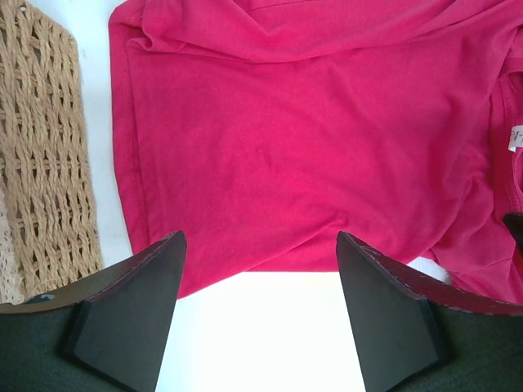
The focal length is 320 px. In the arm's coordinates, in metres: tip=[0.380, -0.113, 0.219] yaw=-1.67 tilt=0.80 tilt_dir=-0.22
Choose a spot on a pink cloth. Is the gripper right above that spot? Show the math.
Pink cloth: pixel (280, 126)
Spot straight below the gripper: (239, 198)
Error right in the image: about 0.044 m
Error up in the image: about 0.079 m
Image right, in the arm's axes = (cos(yaw), sin(yaw)) = (cos(-1.67), sin(-1.67)) = (-0.099, -0.995)
Image up, in the arm's axes = (-sin(yaw), cos(yaw)) = (0.995, -0.099)
Move = error right * image right + error up * image up = 0.044 * (-0.099, -0.995) + 0.079 * (0.995, -0.099) = (0.074, -0.052) m
Target = tip + move = (0.380, -0.113) + (0.074, -0.052) = (0.454, -0.165) m
Distance to move = sqrt(0.074^2 + (-0.052)^2) = 0.090 m
Lined up (within 0.02 m)? 0.090 >= 0.02, so no
